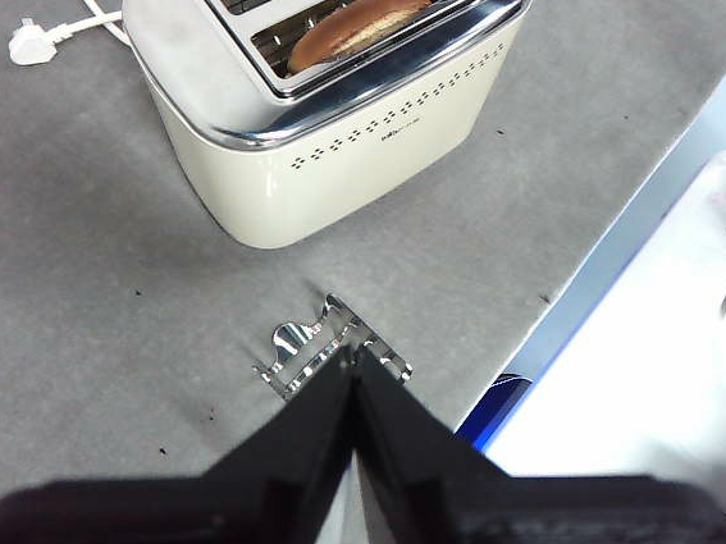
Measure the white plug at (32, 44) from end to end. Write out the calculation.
Real size ≈ 3.9 cm
Edge pixels: (18, 64), (43, 31)
Size in the image = sqrt((43 - 18)^2 + (64 - 31)^2) = 41 px
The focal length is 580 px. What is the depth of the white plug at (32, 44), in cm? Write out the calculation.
Depth = focal length * real size / size in the image = 580 * 3.9 / 41 = 55.2 cm
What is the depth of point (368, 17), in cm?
34.4
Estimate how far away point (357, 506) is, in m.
0.418
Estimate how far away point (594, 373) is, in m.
0.467
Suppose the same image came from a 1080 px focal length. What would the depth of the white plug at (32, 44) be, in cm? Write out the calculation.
Depth = focal length * real size / size in the image = 1080 * 3.9 / 41 = 102.7 cm
